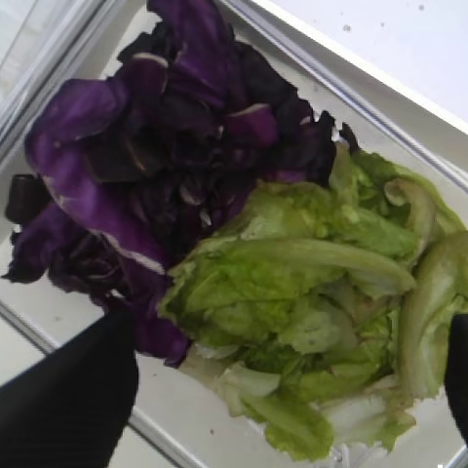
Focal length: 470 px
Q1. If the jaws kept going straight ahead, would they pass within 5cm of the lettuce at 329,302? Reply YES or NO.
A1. YES

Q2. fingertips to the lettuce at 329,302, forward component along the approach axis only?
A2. 0.06m

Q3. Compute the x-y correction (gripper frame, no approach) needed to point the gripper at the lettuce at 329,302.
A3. right 0.01m; down 0.02m

